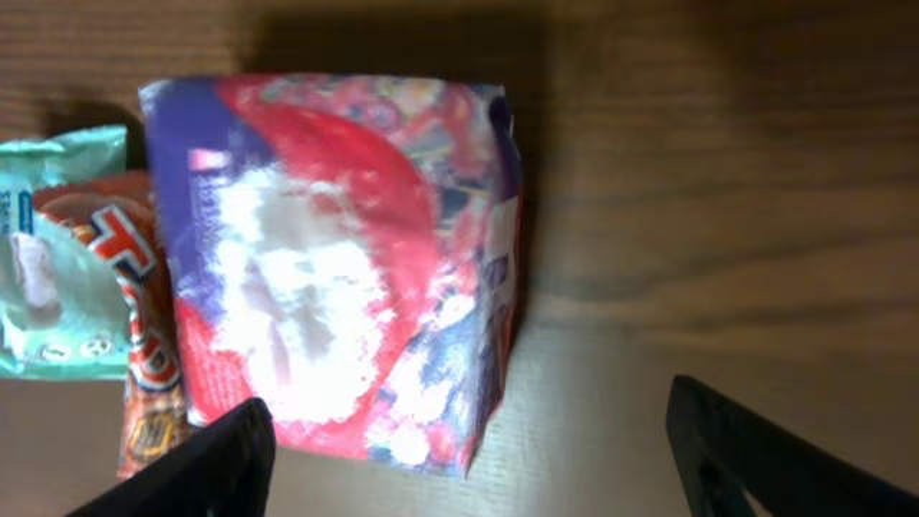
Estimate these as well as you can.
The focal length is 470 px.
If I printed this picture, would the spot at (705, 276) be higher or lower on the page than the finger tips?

higher

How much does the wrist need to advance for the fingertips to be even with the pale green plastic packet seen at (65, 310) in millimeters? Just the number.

106

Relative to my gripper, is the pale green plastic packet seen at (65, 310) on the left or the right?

left

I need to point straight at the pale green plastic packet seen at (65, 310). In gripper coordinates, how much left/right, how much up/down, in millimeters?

177 to the left, 38 down

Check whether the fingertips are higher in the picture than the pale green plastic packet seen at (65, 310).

no

